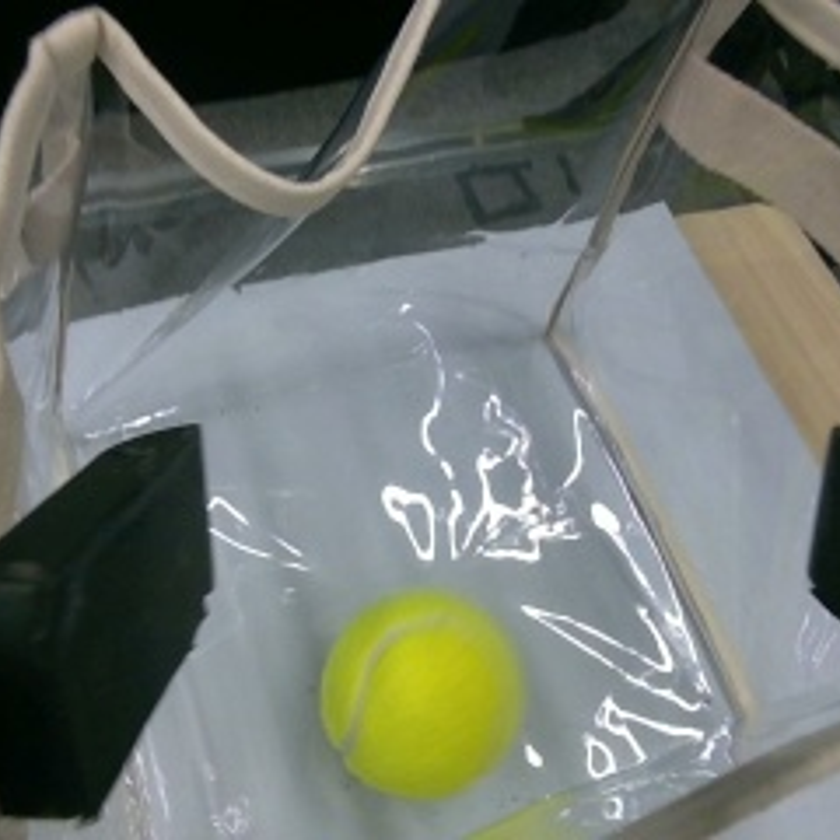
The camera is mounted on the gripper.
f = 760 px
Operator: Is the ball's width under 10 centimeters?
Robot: Yes.
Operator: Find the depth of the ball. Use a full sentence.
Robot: The range from the camera to the ball is 24.7 centimeters.
